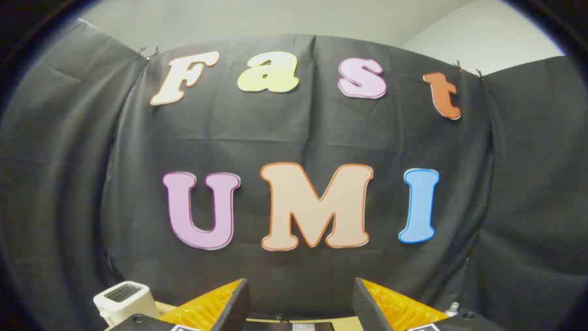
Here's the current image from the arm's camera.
The surface at (198, 66) and the surface at (320, 197): which of them is farther from the lens? Answer: The surface at (198, 66).
How far is the surface at (350, 183) from me, looking through this camera? Answer: 63.8 cm.
Estimate the camera's range to the surface at (179, 104). Answer: 70.4 cm.
What's the spatial distance between the surface at (179, 104) and the surface at (461, 249)? Answer: 133.7 cm.
